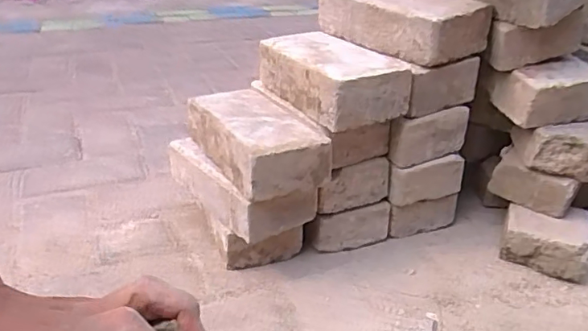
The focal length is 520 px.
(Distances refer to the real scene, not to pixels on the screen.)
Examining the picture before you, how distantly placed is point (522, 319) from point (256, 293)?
0.318m

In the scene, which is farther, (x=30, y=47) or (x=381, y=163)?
(x=30, y=47)

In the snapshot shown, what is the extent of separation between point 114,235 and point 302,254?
0.883 ft

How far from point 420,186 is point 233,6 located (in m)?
1.564

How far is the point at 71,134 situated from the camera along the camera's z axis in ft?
3.380

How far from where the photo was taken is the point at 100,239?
28.51 inches

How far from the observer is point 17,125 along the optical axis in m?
1.053

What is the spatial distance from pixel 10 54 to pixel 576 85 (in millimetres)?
1434

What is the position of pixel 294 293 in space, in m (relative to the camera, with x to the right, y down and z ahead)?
(0.001, 0.158, 0.641)

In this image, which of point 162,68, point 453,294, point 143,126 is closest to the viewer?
point 453,294

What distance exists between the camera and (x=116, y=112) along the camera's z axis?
110.4 cm

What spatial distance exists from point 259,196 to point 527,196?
0.370 meters

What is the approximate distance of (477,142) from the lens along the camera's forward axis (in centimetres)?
81.7

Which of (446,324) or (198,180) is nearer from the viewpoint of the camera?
(446,324)

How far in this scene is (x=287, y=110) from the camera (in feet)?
2.206

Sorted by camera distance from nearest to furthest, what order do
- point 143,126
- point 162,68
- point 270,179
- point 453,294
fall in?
point 270,179, point 453,294, point 143,126, point 162,68

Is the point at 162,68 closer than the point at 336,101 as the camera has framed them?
No

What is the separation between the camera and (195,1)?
2.234m

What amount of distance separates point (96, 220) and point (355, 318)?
417mm

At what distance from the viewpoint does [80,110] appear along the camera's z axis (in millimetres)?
1126

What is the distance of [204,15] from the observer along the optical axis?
73.99 inches

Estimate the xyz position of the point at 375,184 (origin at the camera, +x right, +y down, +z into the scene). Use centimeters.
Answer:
(10.6, 2.5, 69.3)

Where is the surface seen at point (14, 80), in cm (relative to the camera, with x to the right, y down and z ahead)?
(-68.0, -20.7, 125.8)
